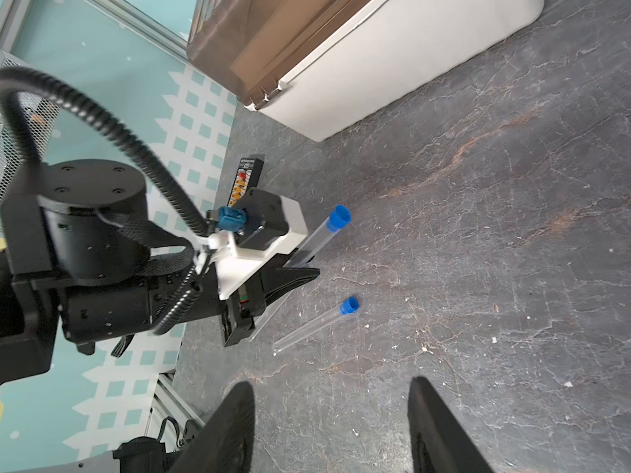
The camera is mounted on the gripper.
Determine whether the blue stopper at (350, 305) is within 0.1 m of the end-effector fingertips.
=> nope
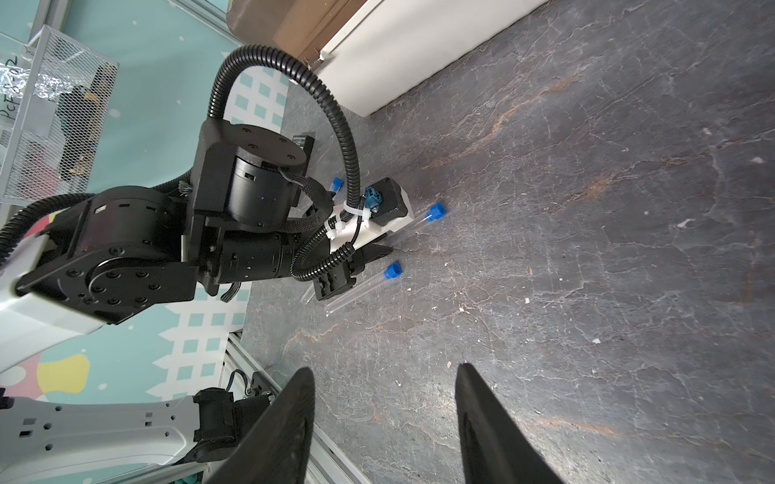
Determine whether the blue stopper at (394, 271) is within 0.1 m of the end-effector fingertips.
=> nope
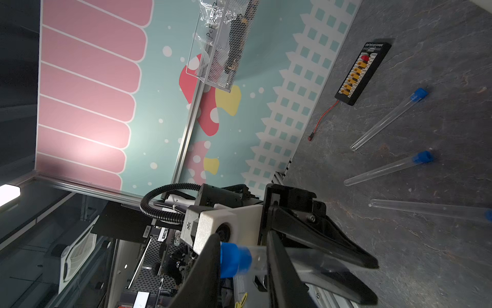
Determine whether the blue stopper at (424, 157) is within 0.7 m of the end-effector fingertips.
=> yep
